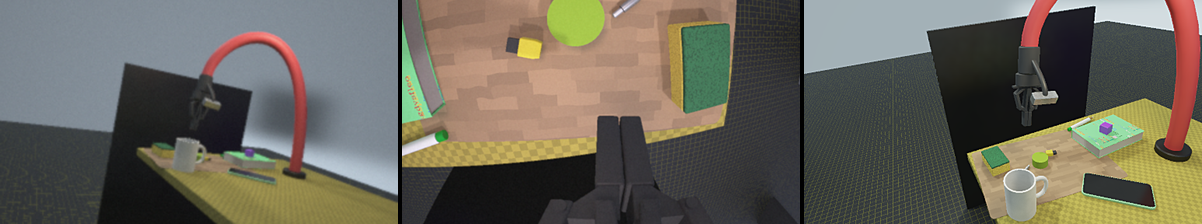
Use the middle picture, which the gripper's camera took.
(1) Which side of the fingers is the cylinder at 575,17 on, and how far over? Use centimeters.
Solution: 3 cm to the left
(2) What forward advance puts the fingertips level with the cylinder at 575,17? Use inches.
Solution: approximately 3 in
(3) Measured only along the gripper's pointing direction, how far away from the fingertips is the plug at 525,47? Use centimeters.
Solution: approximately 9 cm
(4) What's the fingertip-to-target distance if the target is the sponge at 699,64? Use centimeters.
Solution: approximately 12 cm
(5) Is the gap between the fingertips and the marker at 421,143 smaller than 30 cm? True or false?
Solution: true
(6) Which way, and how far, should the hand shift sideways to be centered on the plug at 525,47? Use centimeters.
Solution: 8 cm to the left
